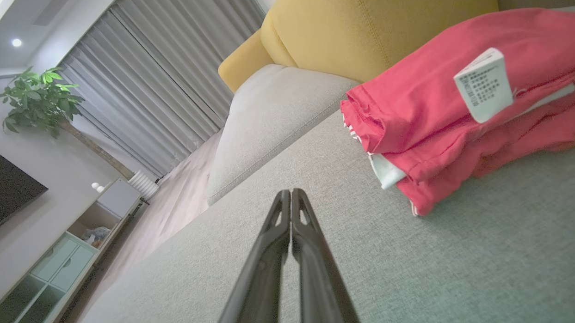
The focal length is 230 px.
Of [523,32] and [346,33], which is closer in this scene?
[523,32]

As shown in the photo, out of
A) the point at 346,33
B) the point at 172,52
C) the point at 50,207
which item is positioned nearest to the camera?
the point at 346,33

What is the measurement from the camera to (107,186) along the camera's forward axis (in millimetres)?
2494

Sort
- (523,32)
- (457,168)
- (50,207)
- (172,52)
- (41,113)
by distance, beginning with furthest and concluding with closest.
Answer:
(172,52)
(41,113)
(50,207)
(523,32)
(457,168)

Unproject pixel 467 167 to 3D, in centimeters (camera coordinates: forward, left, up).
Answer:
(14.4, -11.6, -0.3)

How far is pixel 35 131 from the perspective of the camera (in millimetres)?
2546

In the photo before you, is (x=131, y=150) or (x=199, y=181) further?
(x=131, y=150)

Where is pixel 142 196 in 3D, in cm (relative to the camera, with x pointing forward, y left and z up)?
(287.7, 185.2, -45.0)

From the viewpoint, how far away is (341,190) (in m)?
0.235

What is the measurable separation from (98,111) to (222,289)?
420.9cm

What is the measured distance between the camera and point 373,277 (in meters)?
0.155

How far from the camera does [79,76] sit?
10.311 feet

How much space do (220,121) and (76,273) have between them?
8.441 ft

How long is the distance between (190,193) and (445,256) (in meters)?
2.205

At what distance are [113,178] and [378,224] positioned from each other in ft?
12.399

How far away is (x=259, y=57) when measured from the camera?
8.607 ft

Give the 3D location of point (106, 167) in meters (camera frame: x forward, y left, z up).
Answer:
(3.027, 2.437, -0.086)

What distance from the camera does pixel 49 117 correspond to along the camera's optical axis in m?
2.506

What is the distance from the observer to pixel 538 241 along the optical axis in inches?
4.65

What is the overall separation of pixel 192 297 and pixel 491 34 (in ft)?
1.262

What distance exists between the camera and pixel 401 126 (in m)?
0.156

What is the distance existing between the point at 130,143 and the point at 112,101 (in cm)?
64.7

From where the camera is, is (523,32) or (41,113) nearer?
(523,32)
